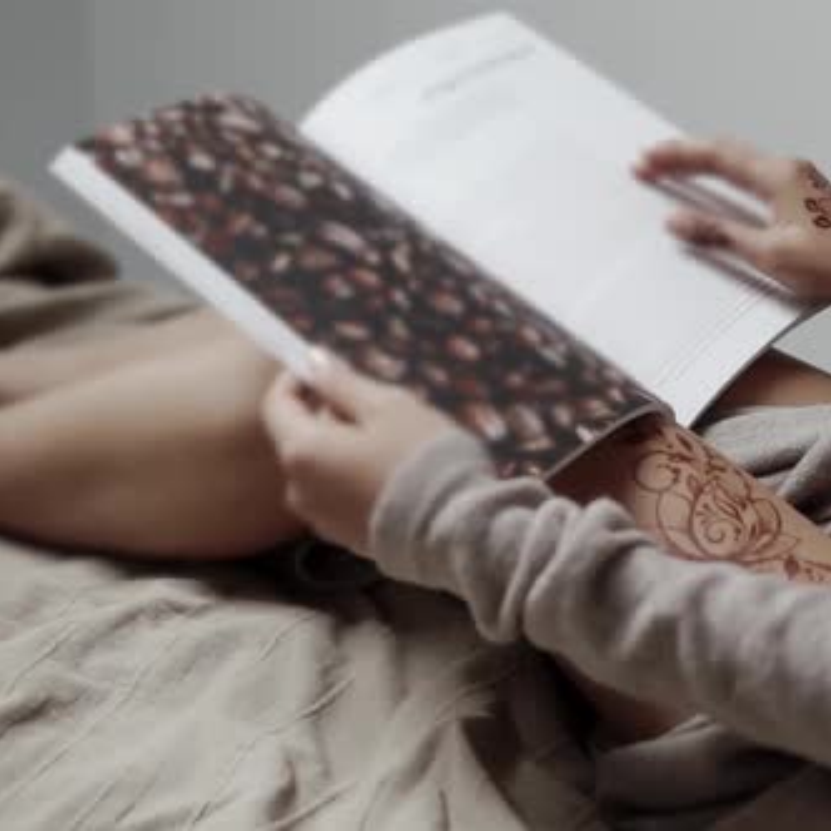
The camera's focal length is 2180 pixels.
- sensor-to-open book distance: 40 in.
